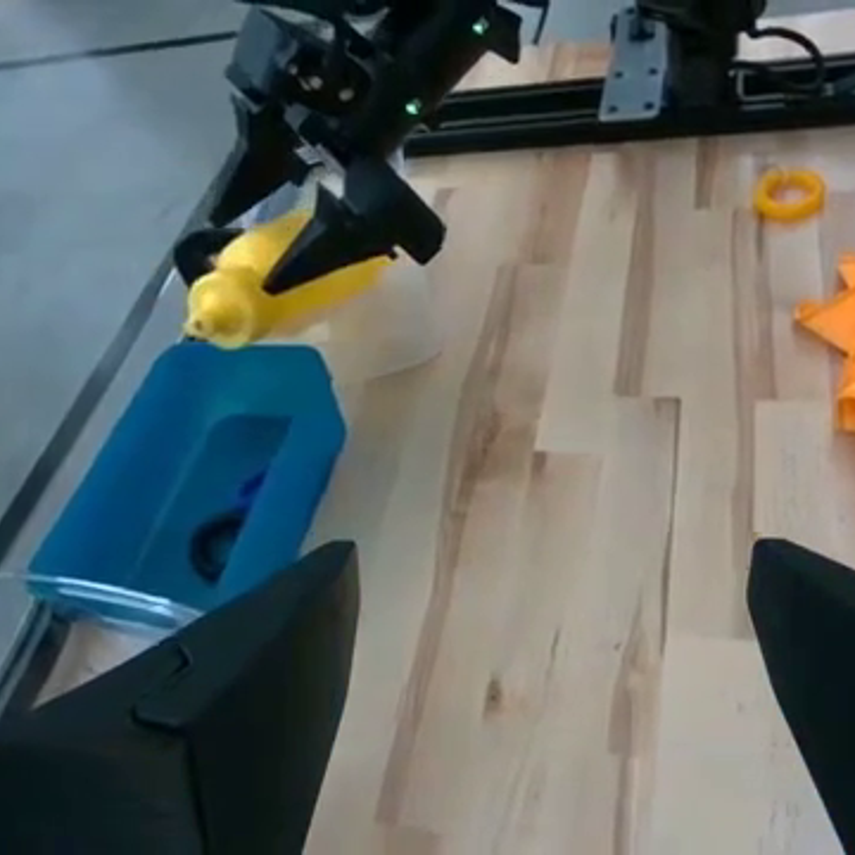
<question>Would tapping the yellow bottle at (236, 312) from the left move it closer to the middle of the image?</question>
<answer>Yes.</answer>
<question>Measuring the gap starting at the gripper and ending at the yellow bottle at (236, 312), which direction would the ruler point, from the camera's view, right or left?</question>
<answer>Left.</answer>
